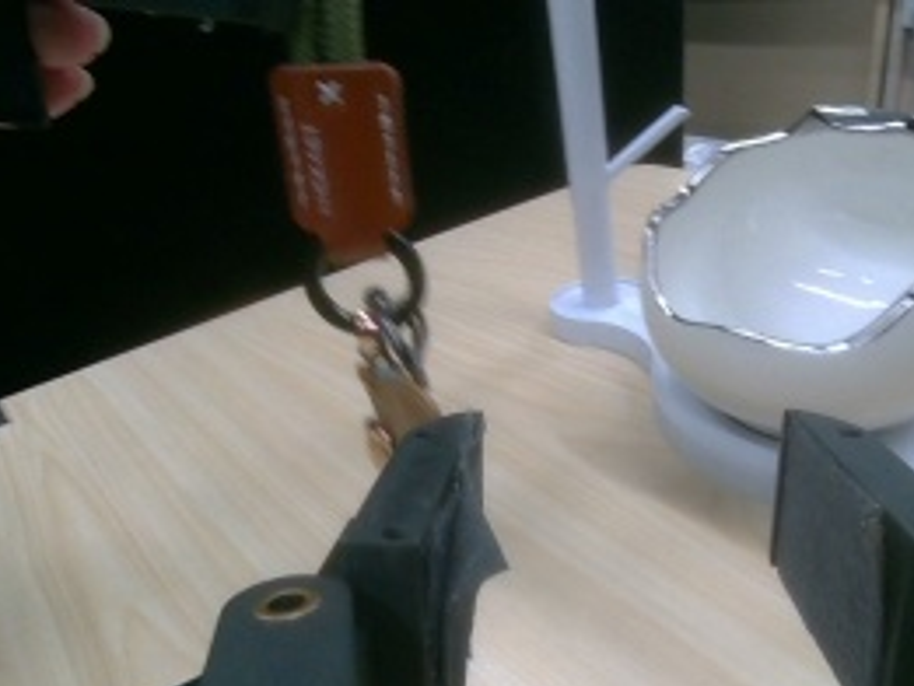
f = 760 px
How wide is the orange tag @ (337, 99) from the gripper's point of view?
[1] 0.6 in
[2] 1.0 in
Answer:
[2] 1.0 in
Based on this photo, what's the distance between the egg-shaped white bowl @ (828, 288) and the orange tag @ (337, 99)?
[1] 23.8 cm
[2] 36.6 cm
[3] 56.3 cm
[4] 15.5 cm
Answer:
[1] 23.8 cm
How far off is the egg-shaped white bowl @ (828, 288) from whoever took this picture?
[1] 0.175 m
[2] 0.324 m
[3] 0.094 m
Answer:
[2] 0.324 m
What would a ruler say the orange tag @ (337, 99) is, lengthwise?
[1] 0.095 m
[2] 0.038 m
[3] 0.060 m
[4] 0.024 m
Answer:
[2] 0.038 m
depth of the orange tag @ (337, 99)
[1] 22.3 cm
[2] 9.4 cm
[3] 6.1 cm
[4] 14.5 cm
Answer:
[4] 14.5 cm
